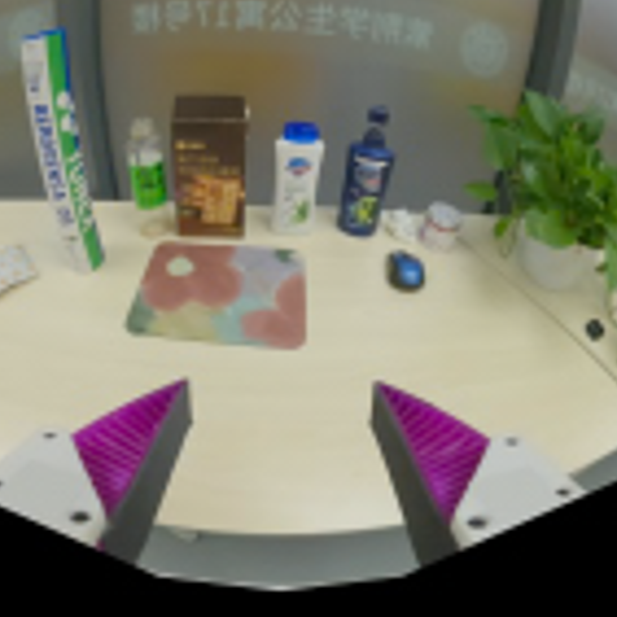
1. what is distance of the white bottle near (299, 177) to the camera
About 59.3 centimetres.
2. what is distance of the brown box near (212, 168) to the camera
About 55.3 centimetres.
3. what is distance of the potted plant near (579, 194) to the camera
About 47.4 centimetres.
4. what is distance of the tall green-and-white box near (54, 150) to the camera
About 39.2 centimetres.
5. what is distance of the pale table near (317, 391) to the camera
About 47.6 centimetres.
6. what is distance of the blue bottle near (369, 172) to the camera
About 60.1 centimetres.
